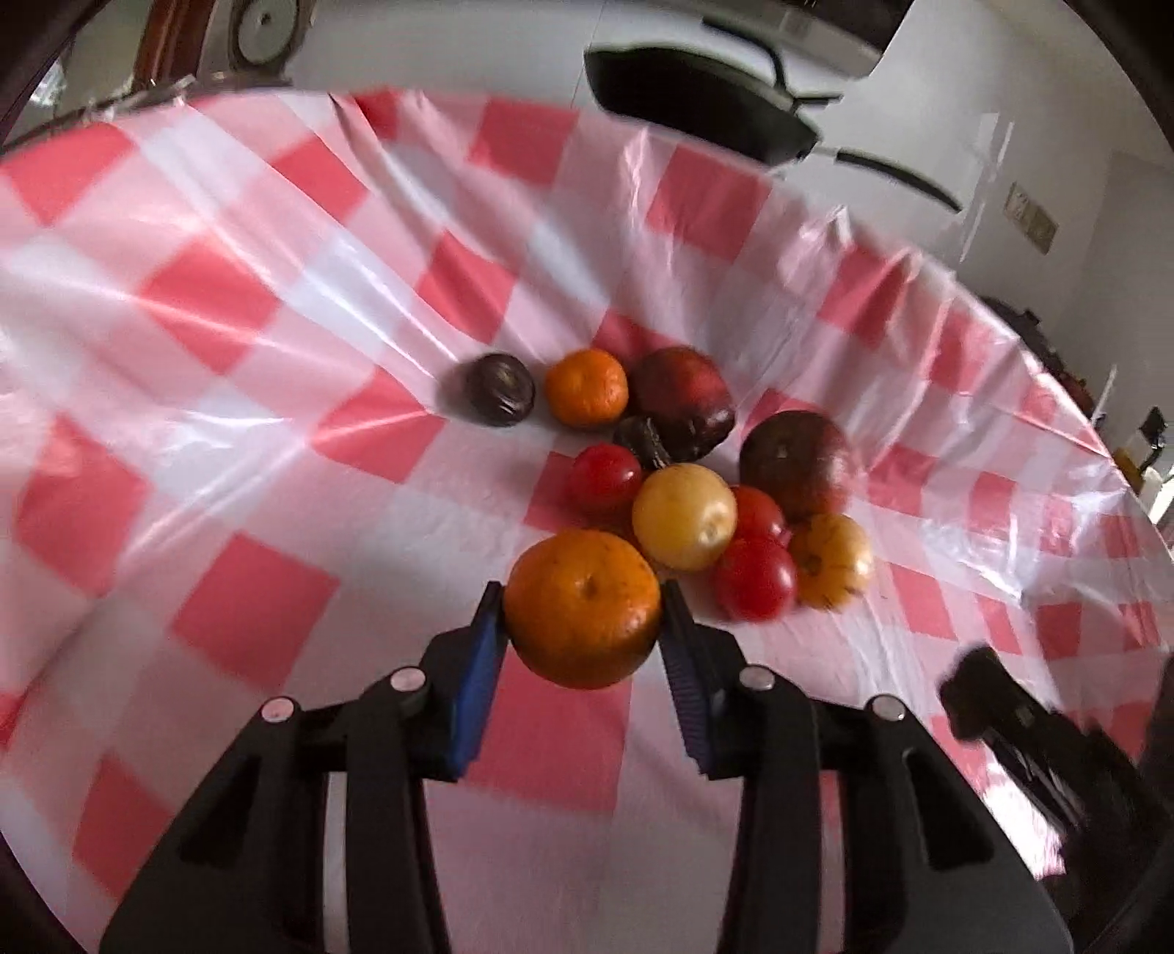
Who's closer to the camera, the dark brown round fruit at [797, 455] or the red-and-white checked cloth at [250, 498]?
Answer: The red-and-white checked cloth.
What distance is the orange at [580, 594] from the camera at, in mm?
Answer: 106 mm.
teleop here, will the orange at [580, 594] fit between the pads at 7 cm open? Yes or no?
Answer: Yes.
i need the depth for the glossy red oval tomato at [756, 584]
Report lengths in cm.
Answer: 17.2 cm.
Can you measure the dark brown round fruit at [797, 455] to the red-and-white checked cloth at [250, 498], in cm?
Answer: 25.4 cm.
